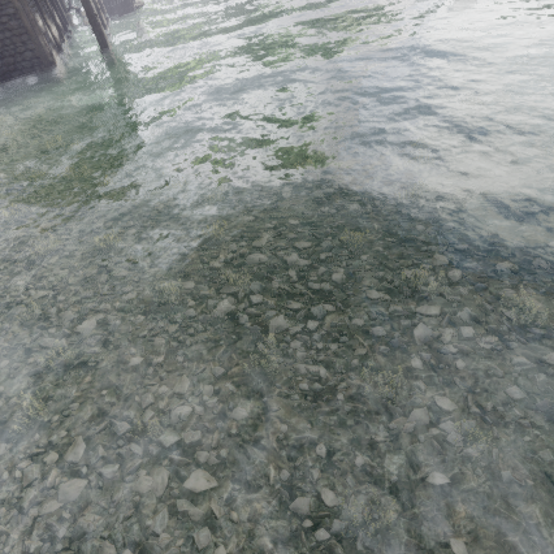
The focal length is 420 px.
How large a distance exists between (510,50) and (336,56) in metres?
4.55

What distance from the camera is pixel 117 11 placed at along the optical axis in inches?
1074

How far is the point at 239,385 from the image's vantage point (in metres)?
4.34

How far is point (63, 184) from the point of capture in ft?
28.9

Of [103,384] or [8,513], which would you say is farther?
[103,384]

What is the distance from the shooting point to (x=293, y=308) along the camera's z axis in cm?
513

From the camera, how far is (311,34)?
49.9 feet

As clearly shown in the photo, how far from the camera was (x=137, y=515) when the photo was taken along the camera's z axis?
11.2 feet

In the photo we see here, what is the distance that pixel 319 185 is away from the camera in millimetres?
7277

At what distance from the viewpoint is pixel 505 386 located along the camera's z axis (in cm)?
401

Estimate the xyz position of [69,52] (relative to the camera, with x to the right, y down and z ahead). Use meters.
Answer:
(-10.43, -11.18, 20.34)

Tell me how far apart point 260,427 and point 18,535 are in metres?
2.30

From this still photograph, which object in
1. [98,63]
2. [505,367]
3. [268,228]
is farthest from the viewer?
[98,63]

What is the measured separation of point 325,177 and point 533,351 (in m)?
4.32

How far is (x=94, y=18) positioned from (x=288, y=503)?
61.9 ft

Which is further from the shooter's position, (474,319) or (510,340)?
(474,319)

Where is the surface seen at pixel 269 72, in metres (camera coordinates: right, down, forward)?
(-0.28, -6.17, 12.80)

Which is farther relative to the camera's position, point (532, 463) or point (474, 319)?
point (474, 319)

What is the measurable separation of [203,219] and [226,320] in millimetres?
2507

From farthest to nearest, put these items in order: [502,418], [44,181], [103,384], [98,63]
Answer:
[98,63]
[44,181]
[103,384]
[502,418]

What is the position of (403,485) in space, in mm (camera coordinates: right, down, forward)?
(1017, 1706, 3436)

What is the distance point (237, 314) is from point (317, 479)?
2.18 m

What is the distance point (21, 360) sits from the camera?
493 centimetres
